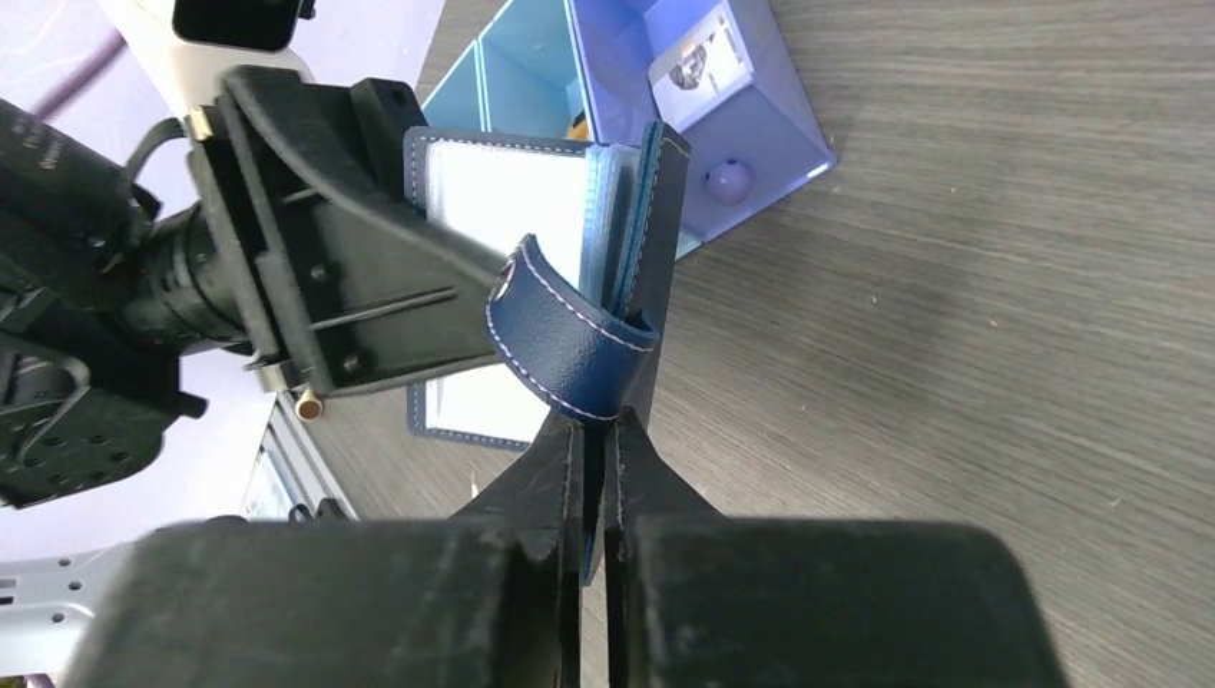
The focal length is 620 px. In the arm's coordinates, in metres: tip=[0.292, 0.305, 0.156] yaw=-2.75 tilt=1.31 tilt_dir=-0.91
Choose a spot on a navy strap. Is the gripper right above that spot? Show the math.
Navy strap: at (570, 350)
Where the gripper would land: (851, 469)
Error right in the picture ≈ 0.024 m, ignoring height (the point only appears left of the landing spot because of the viewpoint)
Error up in the picture ≈ 0.004 m
Picture right, in the arm's axes = (cos(yaw), sin(yaw)) = (cos(-2.75), sin(-2.75)) = (-0.924, -0.382)
Picture up, in the arm's axes = (-sin(yaw), cos(yaw)) = (0.382, -0.924)
Move = error right × picture right + error up × picture up = 0.024 × (-0.924, -0.382) + 0.004 × (0.382, -0.924) = (-0.021, -0.013) m
New position = tip + move = (0.292, 0.305) + (-0.021, -0.013) = (0.271, 0.292) m
Distance to move = √((-0.021)² + (-0.013)²) = 0.025 m
Lined up (within 0.02 m)? 0.025 ≥ 0.02, so no
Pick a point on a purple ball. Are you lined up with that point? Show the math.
Purple ball: at (731, 178)
Where the gripper would land: (851, 469)
Error right in the picture ≈ -0.016 m
Error up in the picture ≈ 0.118 m
Picture right, in the arm's axes = (cos(yaw), sin(yaw)) = (cos(-2.75), sin(-2.75)) = (-0.924, -0.382)
Picture up, in the arm's axes = (-sin(yaw), cos(yaw)) = (0.382, -0.924)
Move = error right × picture right + error up × picture up = -0.016 × (-0.924, -0.382) + 0.118 × (0.382, -0.924) = (0.060, -0.103) m
New position = tip + move = (0.292, 0.305) + (0.060, -0.103) = (0.352, 0.202) m
Distance to move = √(0.060² + (-0.103)²) = 0.119 m
Lined up (within 0.02 m)? 0.119 ≥ 0.02, so no
